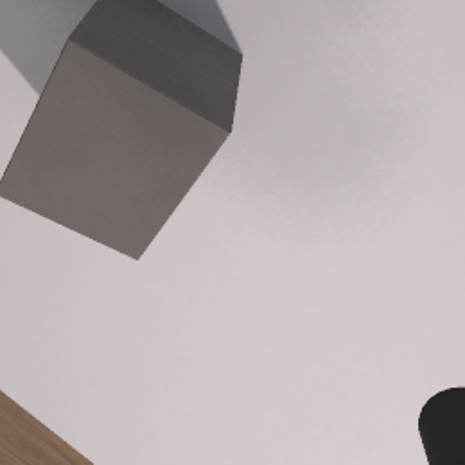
(1) The gripper needs to line up with the surface at column 318, row 324; what side-to-side move does that take?
Solution: right by 0.045 metres
(2) What is the depth gap between the gripper fingertips and the box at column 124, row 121, along the approach direction only?
Solution: 0.195 metres
(3) how much further does the gripper need to advance to be level with the surface at column 318, row 324
Solution: 0.345 metres
(4) In order to align with the box, should the arm translate left or right?
Solution: left
